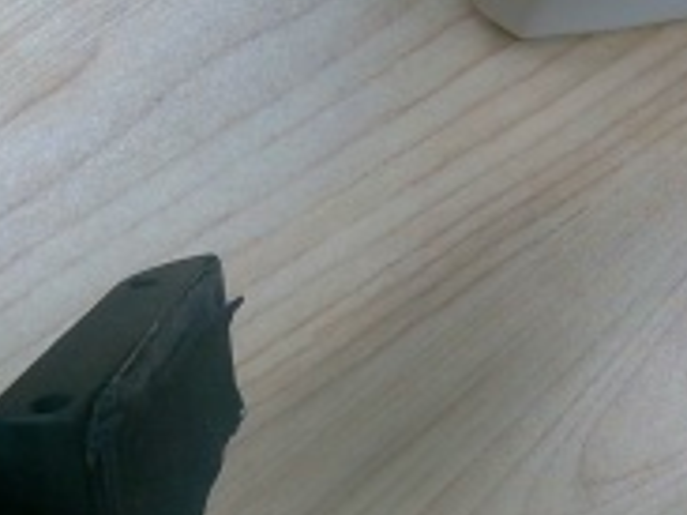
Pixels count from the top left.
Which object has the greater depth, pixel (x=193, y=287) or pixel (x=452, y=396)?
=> Pixel (x=452, y=396).
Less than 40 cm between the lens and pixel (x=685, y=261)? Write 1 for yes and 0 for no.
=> 1
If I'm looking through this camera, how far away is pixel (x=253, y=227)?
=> 18 cm.
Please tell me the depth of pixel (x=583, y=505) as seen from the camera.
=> 17 cm.
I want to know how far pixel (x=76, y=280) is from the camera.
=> 18 cm.
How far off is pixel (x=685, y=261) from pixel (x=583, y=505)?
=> 6 cm.
